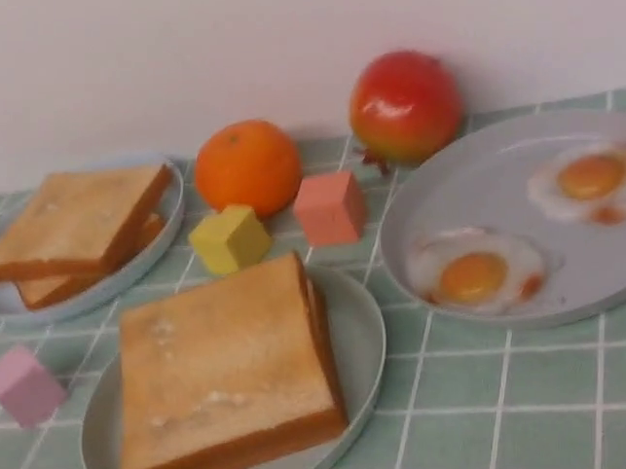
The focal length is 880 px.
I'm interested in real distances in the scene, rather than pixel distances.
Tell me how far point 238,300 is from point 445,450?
14.7 centimetres

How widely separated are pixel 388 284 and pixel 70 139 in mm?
360

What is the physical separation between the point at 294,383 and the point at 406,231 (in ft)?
0.49

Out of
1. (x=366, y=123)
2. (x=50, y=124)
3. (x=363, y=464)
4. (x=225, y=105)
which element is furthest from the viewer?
(x=50, y=124)

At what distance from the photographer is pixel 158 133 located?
739mm

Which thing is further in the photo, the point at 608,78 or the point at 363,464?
the point at 608,78

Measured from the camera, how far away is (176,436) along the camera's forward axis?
449mm

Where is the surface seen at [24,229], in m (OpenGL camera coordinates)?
(-0.222, 0.004, -0.691)

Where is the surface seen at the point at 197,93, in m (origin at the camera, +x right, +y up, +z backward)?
(-0.090, 0.109, -0.701)

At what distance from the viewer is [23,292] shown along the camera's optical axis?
65.1cm

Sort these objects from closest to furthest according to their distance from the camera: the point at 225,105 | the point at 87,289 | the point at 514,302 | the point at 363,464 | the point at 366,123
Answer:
the point at 363,464, the point at 514,302, the point at 366,123, the point at 87,289, the point at 225,105

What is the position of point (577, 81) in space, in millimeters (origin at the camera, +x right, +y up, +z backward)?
(181, 104, -608)

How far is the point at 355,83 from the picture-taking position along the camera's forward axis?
0.61 m

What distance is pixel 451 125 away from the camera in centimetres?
58.9

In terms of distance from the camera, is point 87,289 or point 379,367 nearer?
point 379,367

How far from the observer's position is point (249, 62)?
2.190 ft

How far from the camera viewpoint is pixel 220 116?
2.327ft

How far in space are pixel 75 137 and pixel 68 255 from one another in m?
0.16

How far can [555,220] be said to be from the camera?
52.1cm

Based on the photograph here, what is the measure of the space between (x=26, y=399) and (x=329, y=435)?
0.21 metres

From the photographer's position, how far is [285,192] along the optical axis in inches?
24.83

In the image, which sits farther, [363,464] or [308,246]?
[308,246]

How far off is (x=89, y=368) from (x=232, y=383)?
165 mm
